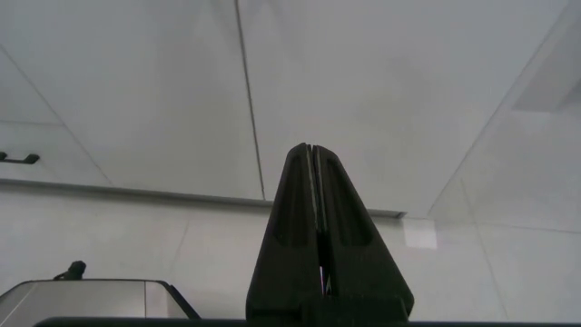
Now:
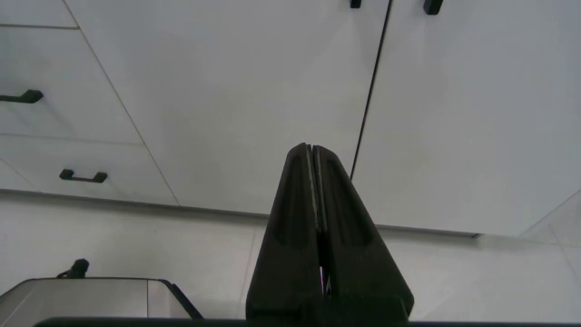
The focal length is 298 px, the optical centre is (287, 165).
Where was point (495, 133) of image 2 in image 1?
[370, 109]
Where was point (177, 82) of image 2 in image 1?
[72, 63]
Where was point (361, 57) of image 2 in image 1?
[225, 37]
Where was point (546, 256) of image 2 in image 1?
[465, 236]
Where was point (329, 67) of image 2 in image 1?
[201, 47]
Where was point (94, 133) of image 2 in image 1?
[13, 113]
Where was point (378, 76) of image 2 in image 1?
[246, 55]
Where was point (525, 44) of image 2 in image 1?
[363, 21]
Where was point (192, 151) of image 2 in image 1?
[107, 131]
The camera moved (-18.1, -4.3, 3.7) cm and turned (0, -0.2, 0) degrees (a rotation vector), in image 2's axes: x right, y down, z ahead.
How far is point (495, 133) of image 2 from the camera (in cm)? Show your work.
Same point in image 1: (370, 109)
Lens distortion: small
Without the rotation = (370, 109) rotated by (0, 0.2, 0) degrees = (371, 109)
Disparity in x = 371 − 495 = -124 px
Pixels from centre = 371 − 287 = 84 px
Depth = (focal length × move right − pixels from centre × move ahead) / disparity = (298 × (-18.1) − 84 × 3.7) / (-124) = (-5393.8 − 310.8) / (-124) = -5704.6 / (-124) = 46.0 cm
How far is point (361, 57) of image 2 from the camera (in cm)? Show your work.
Same point in image 1: (225, 37)
Lens distortion: small
Without the rotation = (225, 37) rotated by (0, 0.2, 0) degrees = (226, 37)
Disparity in x = 226 − 361 = -135 px
Pixels from centre = 226 − 287 = -61 px
Depth = (focal length × move right − pixels from centre × move ahead) / disparity = (298 × (-18.1) − (-61) × 3.7) / (-135) = (-5393.8 − (-225.7)) / (-135) = -5168.1 / (-135) = 38.3 cm
